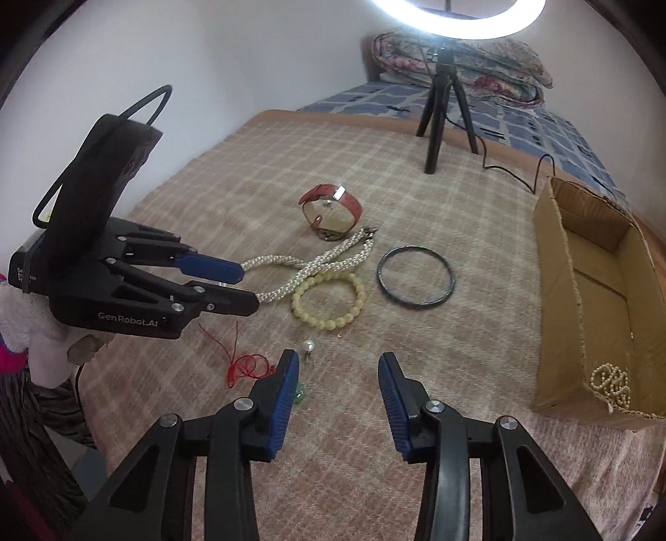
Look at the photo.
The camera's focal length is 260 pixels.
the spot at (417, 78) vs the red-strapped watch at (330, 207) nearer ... the red-strapped watch at (330, 207)
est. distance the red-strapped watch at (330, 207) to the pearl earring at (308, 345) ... 13.3cm
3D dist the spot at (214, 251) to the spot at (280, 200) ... 10.7cm
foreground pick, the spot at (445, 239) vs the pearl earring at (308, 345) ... the pearl earring at (308, 345)
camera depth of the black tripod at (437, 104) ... 27.5cm
